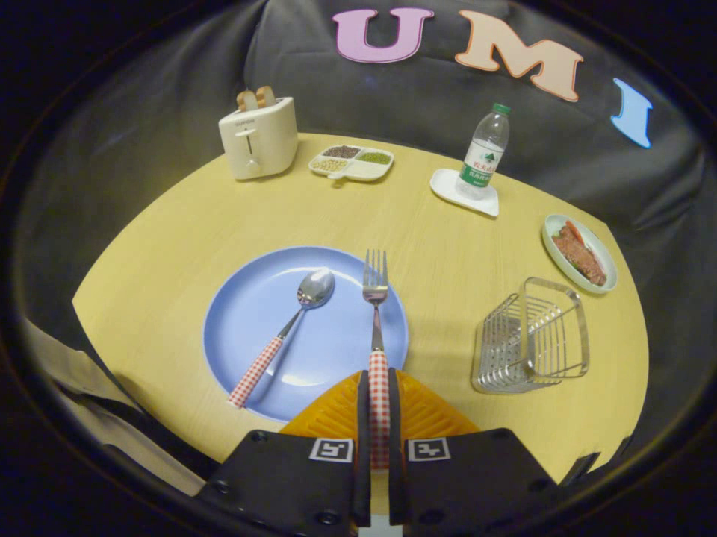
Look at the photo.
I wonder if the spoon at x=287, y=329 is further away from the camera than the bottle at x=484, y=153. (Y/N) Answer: N.
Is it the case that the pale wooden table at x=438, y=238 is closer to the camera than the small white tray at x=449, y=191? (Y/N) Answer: Y.
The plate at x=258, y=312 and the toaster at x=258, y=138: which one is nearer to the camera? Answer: The plate.
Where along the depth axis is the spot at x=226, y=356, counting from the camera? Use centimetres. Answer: Roughly 21.7 cm.
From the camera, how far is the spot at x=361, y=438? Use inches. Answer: Roughly 2.8 in.
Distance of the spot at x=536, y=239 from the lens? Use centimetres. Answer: Roughly 36.7 cm.
